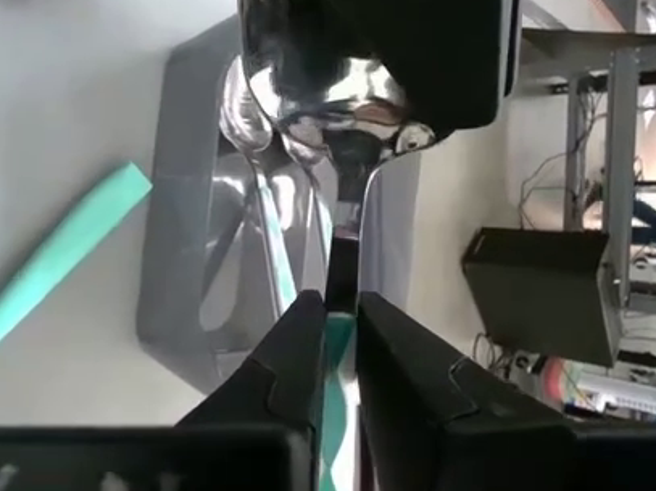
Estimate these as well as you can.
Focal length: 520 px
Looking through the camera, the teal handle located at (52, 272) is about 0.222 m away.
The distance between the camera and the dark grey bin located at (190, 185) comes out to 0.244 m.
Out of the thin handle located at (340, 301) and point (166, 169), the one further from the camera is point (166, 169).
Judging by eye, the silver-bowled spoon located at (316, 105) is 0.100 m from the camera.
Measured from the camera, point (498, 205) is 2.726 m away.
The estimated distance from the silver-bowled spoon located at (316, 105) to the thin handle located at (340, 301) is 0.039 m.
